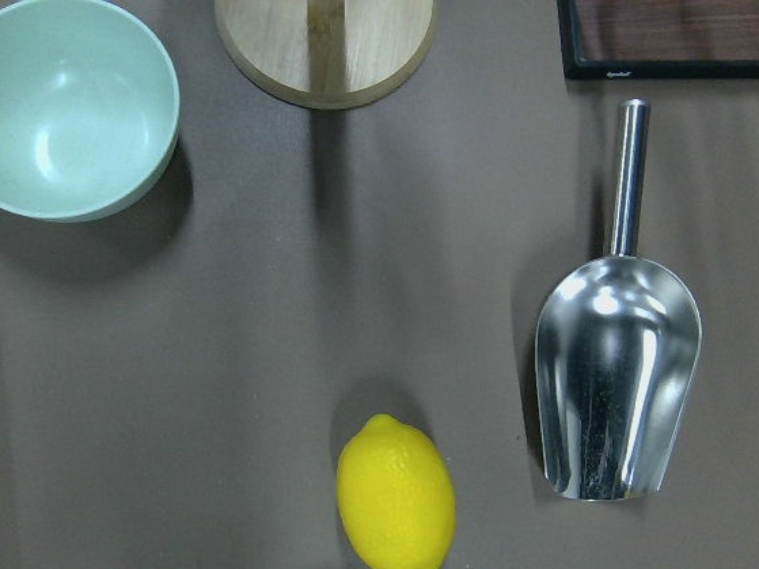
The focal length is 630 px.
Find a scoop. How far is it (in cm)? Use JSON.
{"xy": [617, 367], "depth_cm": 37.2}
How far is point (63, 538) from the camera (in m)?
0.369
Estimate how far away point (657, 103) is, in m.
0.431
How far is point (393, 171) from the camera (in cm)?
41.4
